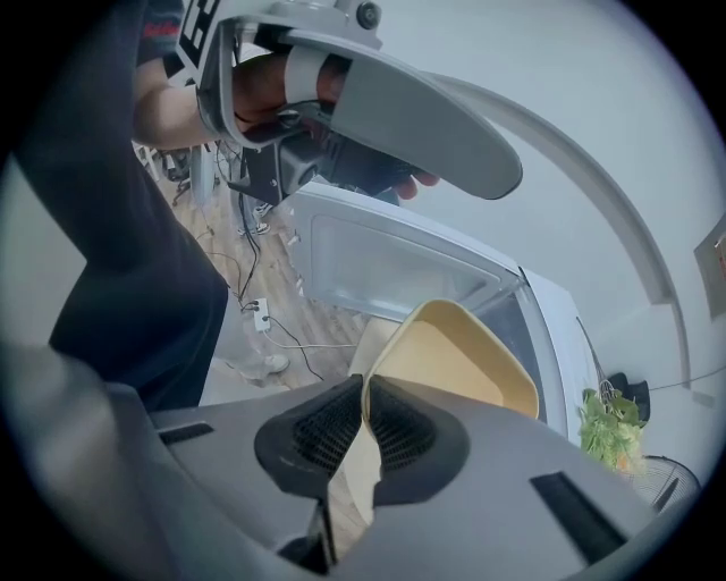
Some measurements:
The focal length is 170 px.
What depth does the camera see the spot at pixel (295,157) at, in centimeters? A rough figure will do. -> Approximately 8 cm.
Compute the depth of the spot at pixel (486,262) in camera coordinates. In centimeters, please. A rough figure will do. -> Around 22 cm.
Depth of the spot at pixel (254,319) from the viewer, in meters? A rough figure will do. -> About 1.03 m from the camera.
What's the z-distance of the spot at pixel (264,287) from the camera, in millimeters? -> Approximately 1162 mm.
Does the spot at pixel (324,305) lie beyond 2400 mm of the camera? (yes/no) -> no
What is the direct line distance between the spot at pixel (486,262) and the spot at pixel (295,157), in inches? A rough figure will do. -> It comes to 10 in.
